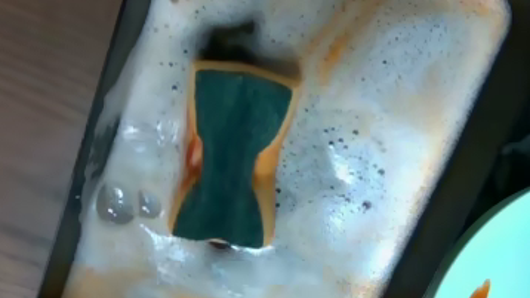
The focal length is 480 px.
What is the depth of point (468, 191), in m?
0.254
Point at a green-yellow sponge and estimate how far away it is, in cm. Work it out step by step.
Pixel: (228, 159)
Edges: (219, 241), (246, 64)
Apparent span = √((246 - 219)² + (241 - 64)²) = 179 px
Physical span ≈ 9.0 cm
Distance from the camera = focal length · physical span / apparent span = 480 · 9.0 / 179 = 24.1 cm
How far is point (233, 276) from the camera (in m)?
0.279
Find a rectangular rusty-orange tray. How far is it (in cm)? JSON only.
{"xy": [400, 54], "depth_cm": 24.9}
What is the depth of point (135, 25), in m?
0.240
